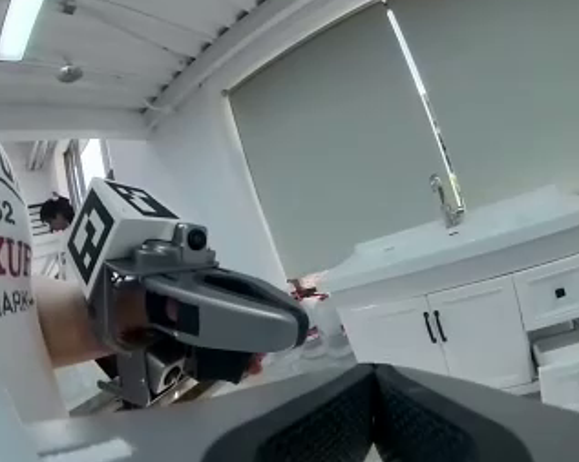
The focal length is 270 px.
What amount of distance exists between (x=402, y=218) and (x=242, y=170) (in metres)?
1.621

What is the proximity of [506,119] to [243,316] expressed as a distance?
212.6cm

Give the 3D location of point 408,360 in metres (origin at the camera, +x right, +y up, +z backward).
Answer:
(0.425, -0.505, -0.922)

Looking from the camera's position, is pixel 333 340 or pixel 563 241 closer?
pixel 563 241

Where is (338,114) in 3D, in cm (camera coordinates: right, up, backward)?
(36.6, 96.4, -215.3)

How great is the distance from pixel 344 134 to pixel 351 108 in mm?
216

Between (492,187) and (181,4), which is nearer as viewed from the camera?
(492,187)

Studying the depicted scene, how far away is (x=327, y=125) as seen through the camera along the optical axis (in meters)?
2.226

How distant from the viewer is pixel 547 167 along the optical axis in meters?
1.318

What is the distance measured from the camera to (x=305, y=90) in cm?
228.1

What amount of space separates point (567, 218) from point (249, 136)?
2661 millimetres

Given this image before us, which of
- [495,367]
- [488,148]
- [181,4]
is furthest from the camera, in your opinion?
[181,4]

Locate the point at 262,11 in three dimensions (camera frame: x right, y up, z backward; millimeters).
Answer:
(-350, 1834, -2065)

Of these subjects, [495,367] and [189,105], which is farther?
[189,105]

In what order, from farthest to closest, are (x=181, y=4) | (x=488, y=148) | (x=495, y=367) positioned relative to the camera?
1. (x=181, y=4)
2. (x=488, y=148)
3. (x=495, y=367)

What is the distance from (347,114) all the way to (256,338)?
7.332 feet

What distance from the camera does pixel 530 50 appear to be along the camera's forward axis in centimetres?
120.9

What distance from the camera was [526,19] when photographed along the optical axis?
3.816 ft

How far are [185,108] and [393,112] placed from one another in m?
2.221

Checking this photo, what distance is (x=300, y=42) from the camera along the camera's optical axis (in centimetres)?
221.8

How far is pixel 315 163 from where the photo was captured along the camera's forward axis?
2.368 meters

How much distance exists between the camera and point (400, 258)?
0.879 meters

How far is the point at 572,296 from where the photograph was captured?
55.5 centimetres
